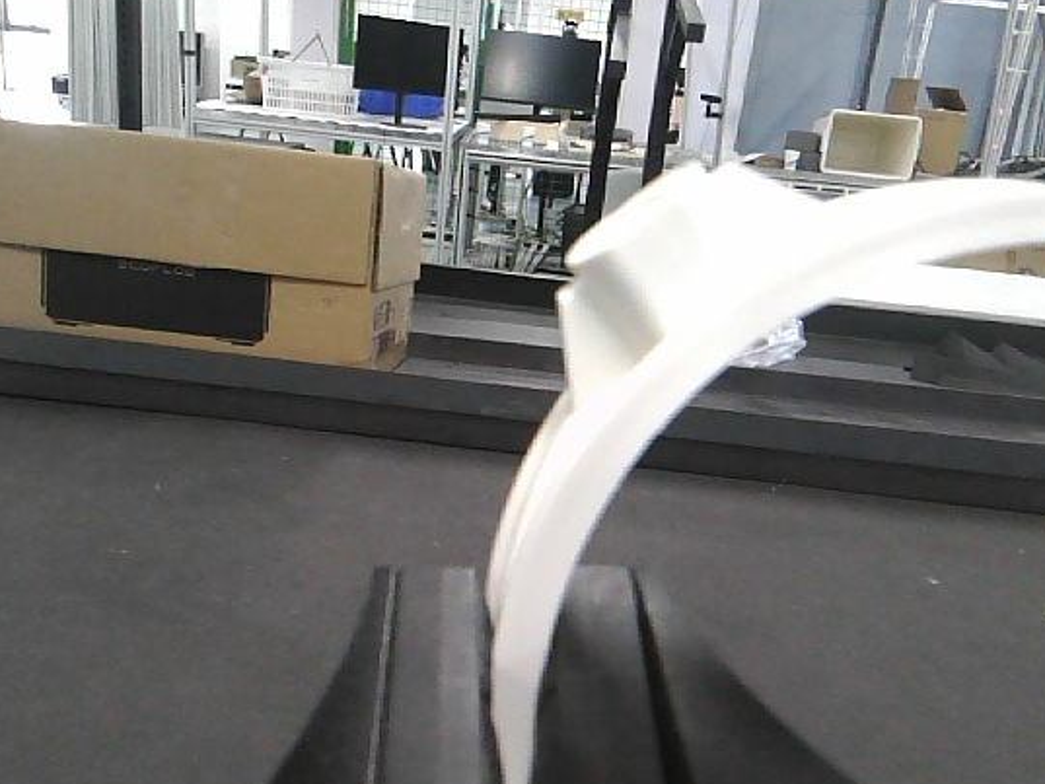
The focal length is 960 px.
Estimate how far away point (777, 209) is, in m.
0.101
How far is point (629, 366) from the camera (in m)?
0.098
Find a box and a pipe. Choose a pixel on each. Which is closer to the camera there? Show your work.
Box: pixel (162, 236), depth ≈ 99.5 cm
Pipe: pixel (658, 302), depth ≈ 9.8 cm
Compare the depths: 9.8 < 99.5
Answer: pipe
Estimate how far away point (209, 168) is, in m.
0.977
